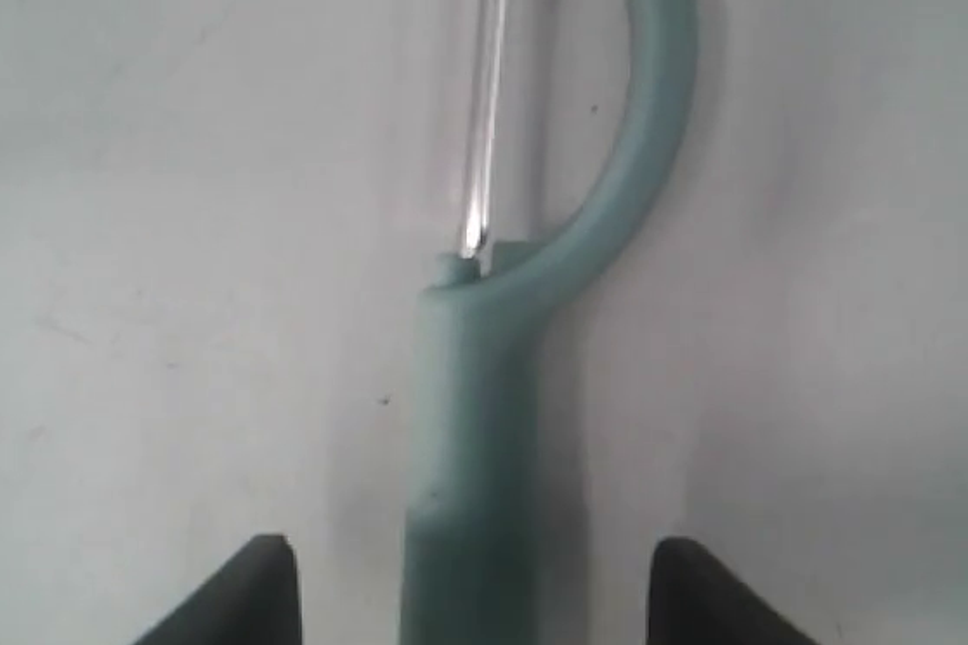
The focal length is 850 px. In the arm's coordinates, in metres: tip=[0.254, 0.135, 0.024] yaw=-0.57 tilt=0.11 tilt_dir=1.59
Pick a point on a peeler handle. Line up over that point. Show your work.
Peeler handle: pixel (476, 573)
Where the gripper would land: (465, 604)
Gap right in the image ≈ 0.001 m
Gap up in the image ≈ 0.006 m
Image right, in the arm's axes = (cos(yaw), sin(yaw)) = (cos(-0.57), sin(-0.57)) = (0.842, -0.540)
Image up, in the arm's axes = (-sin(yaw), cos(yaw)) = (0.540, 0.842)
Move = gap right * image right + gap up * image up = 0.001 * (0.842, -0.540) + 0.006 * (0.540, 0.842) = (0.004, 0.005) m
New position = tip + move = (0.254, 0.135) + (0.004, 0.005) = (0.258, 0.140) m
Distance to move = sqrt(0.004^2 + 0.005^2) = 0.006 m
Lined up already (within 0.02 m)? 0.006 < 0.02, so yes
